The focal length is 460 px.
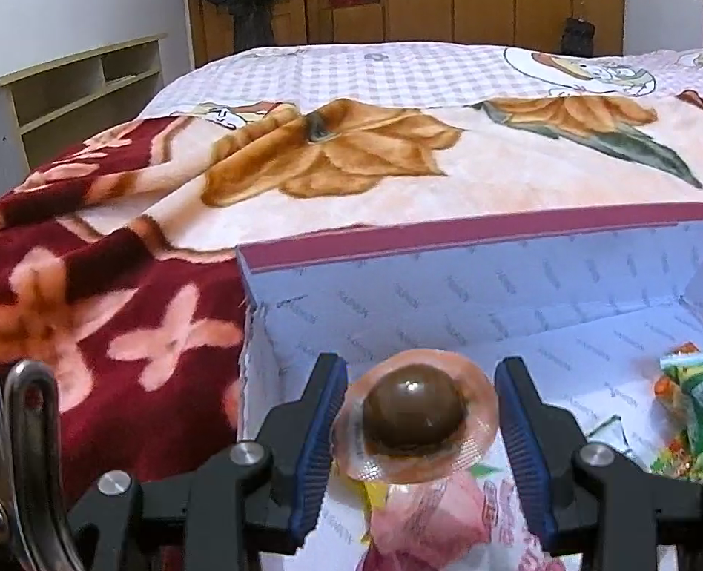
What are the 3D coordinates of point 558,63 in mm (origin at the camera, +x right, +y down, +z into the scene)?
(410, -449, 769)

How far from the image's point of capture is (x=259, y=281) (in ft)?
0.68

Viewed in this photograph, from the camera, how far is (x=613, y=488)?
63 mm

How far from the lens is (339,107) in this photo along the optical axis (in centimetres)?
65.0

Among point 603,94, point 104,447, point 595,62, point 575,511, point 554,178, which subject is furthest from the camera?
point 595,62

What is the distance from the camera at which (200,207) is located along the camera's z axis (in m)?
0.44

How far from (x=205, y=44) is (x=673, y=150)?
3.27 m

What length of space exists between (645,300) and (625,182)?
25.9cm

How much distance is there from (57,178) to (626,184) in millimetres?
614

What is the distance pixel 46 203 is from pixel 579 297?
433 mm

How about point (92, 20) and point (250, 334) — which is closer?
point (250, 334)

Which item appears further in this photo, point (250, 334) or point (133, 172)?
point (133, 172)

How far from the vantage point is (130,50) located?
1.60 metres

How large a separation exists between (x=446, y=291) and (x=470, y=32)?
2.70 meters

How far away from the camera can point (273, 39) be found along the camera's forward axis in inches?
111.69

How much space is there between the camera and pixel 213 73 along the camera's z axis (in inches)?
36.56

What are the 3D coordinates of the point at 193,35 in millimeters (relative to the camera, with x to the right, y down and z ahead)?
(-1222, -1781, 2838)

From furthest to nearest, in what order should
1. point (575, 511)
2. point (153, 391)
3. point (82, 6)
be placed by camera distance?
point (82, 6)
point (153, 391)
point (575, 511)

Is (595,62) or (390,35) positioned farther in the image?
(390,35)

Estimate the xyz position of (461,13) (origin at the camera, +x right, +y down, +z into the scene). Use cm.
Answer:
(61.3, -161.3, 229.3)

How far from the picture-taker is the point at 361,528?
181 mm

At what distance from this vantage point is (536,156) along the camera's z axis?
497 millimetres

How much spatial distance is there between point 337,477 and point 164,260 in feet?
0.85
